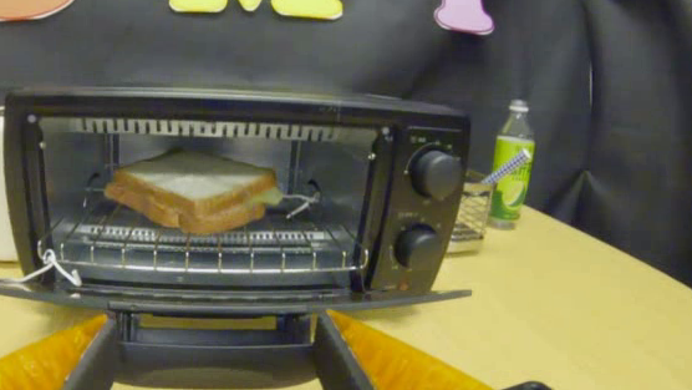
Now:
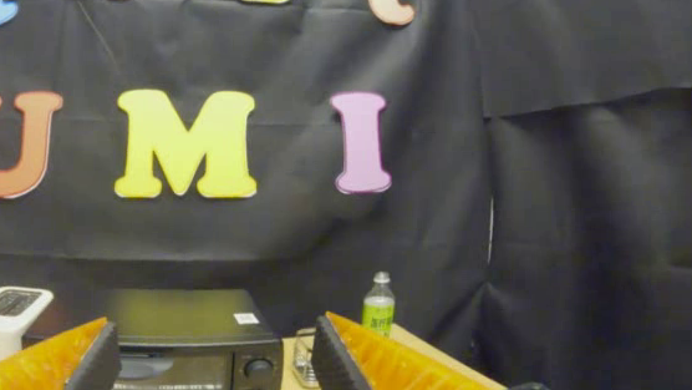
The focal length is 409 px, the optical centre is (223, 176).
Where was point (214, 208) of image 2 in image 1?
[291, 30]
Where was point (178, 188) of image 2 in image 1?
[248, 3]
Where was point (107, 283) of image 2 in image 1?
hidden
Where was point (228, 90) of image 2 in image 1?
out of view
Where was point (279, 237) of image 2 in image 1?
[370, 70]
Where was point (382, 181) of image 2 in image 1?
[485, 23]
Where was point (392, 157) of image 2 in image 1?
[492, 2]
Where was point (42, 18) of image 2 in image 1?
out of view
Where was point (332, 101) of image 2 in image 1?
out of view
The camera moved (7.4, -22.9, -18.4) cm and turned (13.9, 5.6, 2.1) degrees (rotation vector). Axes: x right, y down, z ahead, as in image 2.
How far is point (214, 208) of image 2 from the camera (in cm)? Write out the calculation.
In image 1: (291, 30)
Lens distortion: too large to triangulate
Estimated depth ≈ 99.5 cm
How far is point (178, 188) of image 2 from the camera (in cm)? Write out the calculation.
In image 1: (248, 3)
Lens distortion: too large to triangulate
Estimated depth ≈ 99.1 cm
